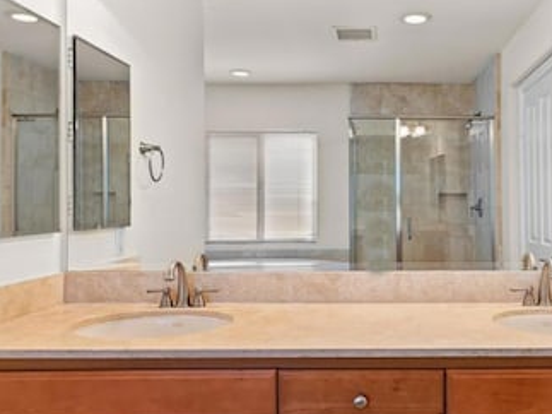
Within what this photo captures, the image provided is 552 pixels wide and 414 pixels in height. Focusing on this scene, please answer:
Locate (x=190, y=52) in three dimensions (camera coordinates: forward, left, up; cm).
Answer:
(219, 29, 55)

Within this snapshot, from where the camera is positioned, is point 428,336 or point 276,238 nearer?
point 428,336

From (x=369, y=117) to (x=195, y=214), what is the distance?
27.4 inches

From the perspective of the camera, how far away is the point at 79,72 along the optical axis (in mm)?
2217

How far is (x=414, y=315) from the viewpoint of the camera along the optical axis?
183cm

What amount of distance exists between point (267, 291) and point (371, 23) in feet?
3.32

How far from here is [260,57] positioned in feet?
6.97

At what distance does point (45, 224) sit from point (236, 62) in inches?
32.4

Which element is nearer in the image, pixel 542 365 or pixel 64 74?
pixel 542 365

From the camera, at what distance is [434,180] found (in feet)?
6.61

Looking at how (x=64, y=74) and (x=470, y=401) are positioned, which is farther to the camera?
(x=64, y=74)

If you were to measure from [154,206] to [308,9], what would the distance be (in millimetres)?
877

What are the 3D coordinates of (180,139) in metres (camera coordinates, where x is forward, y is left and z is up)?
(2.20, 0.32, 0.24)

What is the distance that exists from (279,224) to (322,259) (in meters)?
0.19

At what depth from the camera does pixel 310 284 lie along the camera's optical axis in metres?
2.10

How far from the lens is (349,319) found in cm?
181

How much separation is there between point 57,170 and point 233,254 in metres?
0.64

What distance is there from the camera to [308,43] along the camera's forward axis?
83.4 inches

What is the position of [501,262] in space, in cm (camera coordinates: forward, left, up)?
(201, -79, -20)

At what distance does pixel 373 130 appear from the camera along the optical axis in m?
2.06

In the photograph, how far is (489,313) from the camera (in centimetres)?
183
